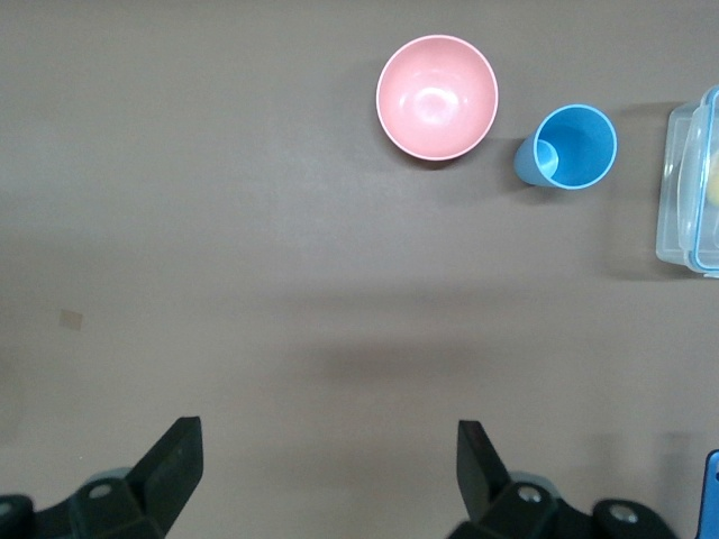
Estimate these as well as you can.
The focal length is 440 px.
distance camera the point at (x=542, y=155) Answer: 531 mm.
Report the depth value at the point at (x=17, y=176). Answer: 549 mm.
What is the depth value of the point at (x=300, y=259)? Answer: 554 mm.
is the point at (x=14, y=247) closer than 1000 mm to the camera
Yes or no? Answer: Yes.
From the camera, how far is the point at (x=501, y=445)? Answer: 576 mm.
How far does the point at (x=162, y=399) lie from the point of view of this shot? Answer: 578 mm.
Between the point at (x=542, y=155) and the point at (x=300, y=259), how far is it? Answer: 326 mm.
Say the depth of the point at (x=93, y=106). Answer: 538 mm.
